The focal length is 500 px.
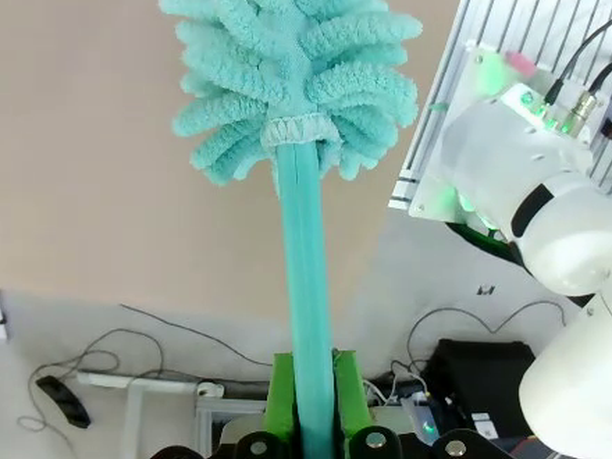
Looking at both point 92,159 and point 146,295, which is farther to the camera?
point 146,295

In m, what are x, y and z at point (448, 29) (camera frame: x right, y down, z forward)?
(0.123, -0.171, 0.400)

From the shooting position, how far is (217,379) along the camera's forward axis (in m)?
1.996

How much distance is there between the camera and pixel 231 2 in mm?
101

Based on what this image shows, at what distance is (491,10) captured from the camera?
1.731 feet

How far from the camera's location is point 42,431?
212.4cm

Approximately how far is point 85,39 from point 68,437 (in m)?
2.371

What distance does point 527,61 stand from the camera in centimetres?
56.0

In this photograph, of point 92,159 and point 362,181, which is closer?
point 92,159

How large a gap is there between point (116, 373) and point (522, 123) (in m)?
1.856

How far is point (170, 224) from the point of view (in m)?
0.473

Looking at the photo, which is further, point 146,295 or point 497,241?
point 497,241

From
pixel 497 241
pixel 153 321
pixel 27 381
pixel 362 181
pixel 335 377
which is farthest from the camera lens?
pixel 27 381

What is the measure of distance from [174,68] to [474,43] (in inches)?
14.08

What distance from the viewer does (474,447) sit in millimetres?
98

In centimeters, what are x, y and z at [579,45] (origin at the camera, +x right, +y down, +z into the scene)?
(35.7, -23.9, 56.1)

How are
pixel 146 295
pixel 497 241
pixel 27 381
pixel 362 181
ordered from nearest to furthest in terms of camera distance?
1. pixel 362 181
2. pixel 146 295
3. pixel 497 241
4. pixel 27 381

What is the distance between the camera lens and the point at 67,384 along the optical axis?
1.922 metres

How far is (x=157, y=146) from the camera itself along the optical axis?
0.424 metres

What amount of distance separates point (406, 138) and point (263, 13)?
1.201ft

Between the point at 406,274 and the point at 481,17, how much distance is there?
4.206ft

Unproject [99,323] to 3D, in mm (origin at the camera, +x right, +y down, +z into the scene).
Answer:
(-762, 347, 1739)

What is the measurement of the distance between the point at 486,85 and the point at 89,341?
1713mm
